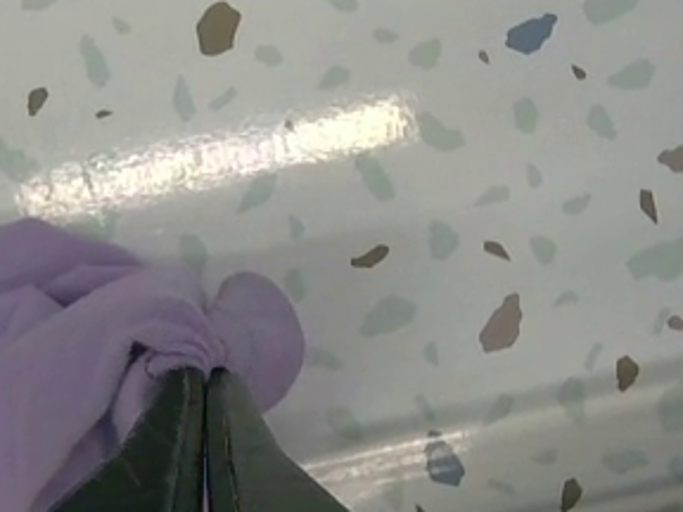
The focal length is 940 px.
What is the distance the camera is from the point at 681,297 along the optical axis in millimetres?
355

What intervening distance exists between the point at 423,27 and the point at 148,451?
0.257 metres

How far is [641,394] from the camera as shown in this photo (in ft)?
1.161

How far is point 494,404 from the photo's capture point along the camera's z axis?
0.345m

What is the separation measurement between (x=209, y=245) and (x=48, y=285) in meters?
0.062

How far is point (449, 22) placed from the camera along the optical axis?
1.106ft

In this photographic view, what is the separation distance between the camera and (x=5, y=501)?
0.900 feet

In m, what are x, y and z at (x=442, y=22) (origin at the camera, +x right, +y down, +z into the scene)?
(0.034, -0.082, 0.337)

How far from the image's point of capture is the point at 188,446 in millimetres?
109

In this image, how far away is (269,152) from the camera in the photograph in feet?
1.075

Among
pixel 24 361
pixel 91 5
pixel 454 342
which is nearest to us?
pixel 24 361

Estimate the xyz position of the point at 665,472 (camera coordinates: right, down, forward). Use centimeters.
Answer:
(11.7, 8.0, 35.7)

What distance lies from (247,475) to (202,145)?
0.236m

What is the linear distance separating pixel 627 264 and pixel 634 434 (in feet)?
0.204

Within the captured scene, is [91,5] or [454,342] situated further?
[454,342]

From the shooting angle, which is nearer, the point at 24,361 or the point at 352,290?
the point at 24,361

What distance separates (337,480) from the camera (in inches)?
13.23

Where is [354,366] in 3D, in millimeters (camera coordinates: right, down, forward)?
(4, 39, 336)

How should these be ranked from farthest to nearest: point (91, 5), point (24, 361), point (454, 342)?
point (454, 342)
point (91, 5)
point (24, 361)

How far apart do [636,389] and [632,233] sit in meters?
0.057

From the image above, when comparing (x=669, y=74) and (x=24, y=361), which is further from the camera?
(x=669, y=74)

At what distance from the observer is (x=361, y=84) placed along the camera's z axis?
0.333m

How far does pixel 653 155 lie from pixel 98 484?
0.296 meters
